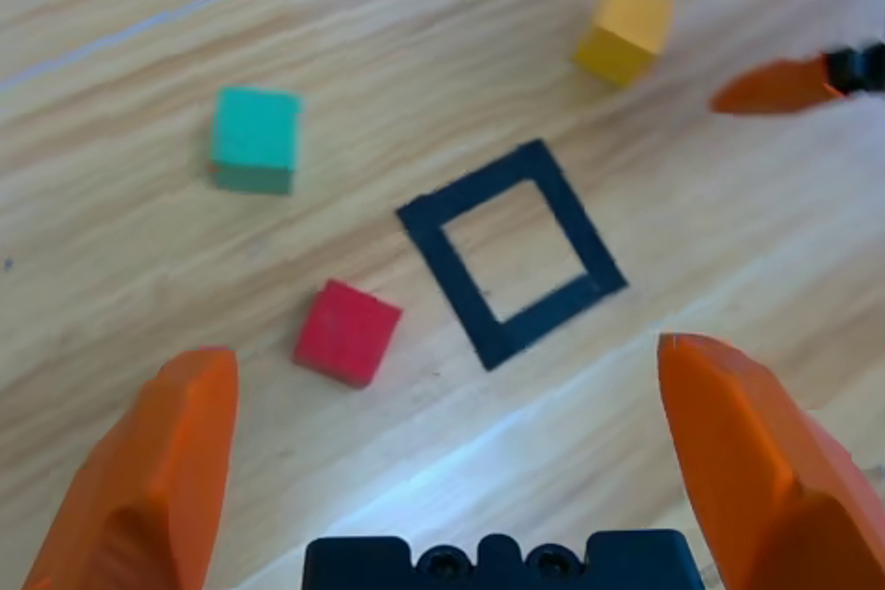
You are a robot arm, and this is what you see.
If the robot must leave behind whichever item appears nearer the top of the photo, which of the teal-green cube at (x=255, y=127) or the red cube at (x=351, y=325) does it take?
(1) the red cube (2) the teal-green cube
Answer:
1
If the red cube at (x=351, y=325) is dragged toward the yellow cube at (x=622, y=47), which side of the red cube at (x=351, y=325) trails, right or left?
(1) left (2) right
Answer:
1
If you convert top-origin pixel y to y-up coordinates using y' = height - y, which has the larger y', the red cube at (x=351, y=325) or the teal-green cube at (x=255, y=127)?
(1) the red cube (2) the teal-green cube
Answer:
2
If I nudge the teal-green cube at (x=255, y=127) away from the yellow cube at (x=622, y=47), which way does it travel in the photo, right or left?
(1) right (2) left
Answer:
2
